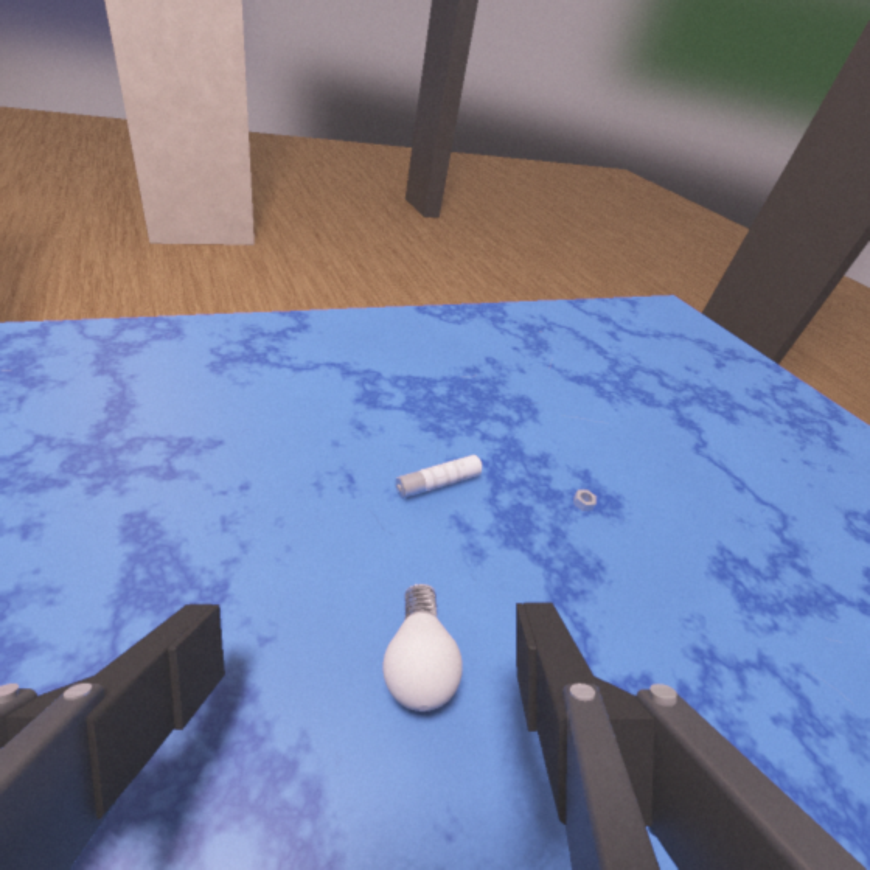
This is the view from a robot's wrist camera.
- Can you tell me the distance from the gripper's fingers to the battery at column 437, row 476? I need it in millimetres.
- About 105 mm.
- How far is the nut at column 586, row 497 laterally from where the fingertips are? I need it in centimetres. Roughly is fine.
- 9 cm right.
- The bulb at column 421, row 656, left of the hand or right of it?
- Right.
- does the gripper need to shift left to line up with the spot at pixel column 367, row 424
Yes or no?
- Yes.
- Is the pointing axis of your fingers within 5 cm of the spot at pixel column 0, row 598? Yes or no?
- No.
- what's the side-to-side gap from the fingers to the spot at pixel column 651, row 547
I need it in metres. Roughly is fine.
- 0.12 m right.
